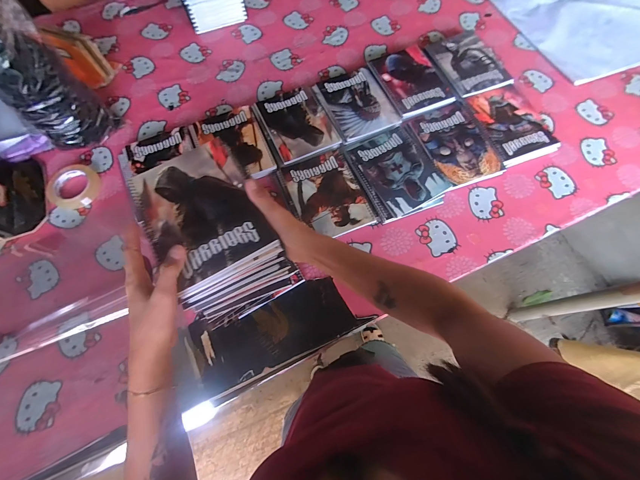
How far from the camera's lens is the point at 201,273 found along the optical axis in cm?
37.8

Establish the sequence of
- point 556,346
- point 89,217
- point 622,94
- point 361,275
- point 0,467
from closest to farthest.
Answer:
point 361,275 < point 0,467 < point 89,217 < point 622,94 < point 556,346

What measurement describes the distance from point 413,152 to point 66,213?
813 mm

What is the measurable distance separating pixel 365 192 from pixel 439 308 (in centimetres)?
34.8

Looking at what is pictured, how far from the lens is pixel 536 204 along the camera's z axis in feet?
2.16

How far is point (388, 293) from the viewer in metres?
0.39

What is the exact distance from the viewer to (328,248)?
40.5 cm

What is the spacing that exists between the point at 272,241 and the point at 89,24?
1.07m

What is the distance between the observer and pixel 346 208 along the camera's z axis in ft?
2.05

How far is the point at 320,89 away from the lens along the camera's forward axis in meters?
0.75

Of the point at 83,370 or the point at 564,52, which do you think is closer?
the point at 83,370

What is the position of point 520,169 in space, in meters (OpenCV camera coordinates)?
(0.476, -0.167, 0.688)

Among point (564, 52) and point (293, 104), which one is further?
point (564, 52)

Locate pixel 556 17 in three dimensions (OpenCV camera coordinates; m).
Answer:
(0.705, -0.663, 0.864)

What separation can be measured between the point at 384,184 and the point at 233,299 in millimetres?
399

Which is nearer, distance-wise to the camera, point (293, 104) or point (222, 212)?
point (222, 212)

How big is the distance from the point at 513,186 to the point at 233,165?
24.86 inches

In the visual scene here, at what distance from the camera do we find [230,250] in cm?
38.9

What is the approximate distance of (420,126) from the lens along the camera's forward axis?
706mm

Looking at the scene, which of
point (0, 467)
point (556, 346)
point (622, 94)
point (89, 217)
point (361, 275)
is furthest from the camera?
point (556, 346)

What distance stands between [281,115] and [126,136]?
1.317 feet

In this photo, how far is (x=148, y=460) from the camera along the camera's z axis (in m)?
0.31

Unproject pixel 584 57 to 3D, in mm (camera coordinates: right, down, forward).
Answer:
(740, -509, 808)
